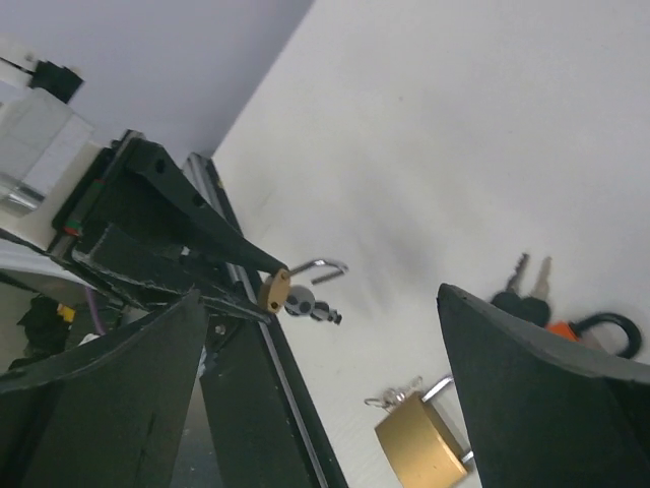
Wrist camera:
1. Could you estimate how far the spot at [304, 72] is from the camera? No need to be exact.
22 in
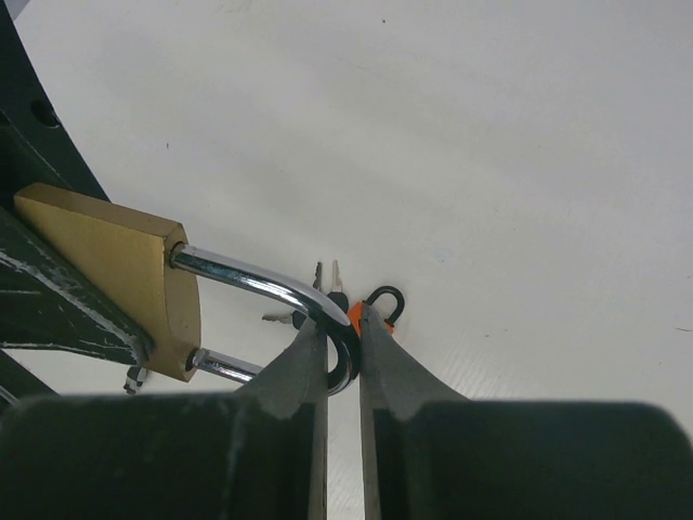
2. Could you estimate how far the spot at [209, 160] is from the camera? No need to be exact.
18 in
